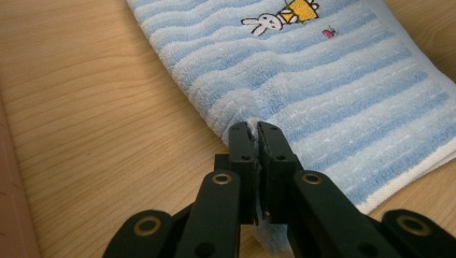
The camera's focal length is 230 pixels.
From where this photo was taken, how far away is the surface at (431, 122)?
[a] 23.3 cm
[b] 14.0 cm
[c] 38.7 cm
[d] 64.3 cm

[b]

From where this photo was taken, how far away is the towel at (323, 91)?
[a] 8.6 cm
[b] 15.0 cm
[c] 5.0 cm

[b]

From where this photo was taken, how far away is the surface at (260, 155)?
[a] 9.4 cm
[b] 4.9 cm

[a]

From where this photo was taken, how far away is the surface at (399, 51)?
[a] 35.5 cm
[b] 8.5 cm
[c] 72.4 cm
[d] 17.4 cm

[d]

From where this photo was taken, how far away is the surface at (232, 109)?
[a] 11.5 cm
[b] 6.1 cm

[a]

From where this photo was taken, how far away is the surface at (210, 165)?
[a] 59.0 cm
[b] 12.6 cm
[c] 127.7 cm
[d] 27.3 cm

[b]

